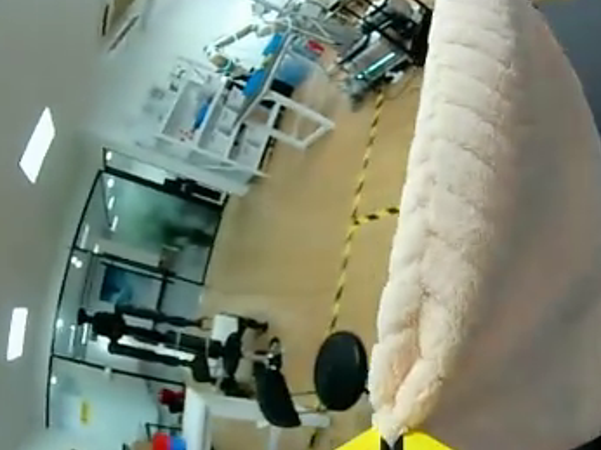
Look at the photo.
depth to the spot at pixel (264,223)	11.4 ft
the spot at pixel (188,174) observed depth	13.6 ft
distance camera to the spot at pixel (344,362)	4.0 ft
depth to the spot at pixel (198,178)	13.8 ft
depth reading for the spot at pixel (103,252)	14.4 ft
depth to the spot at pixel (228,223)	15.4 ft
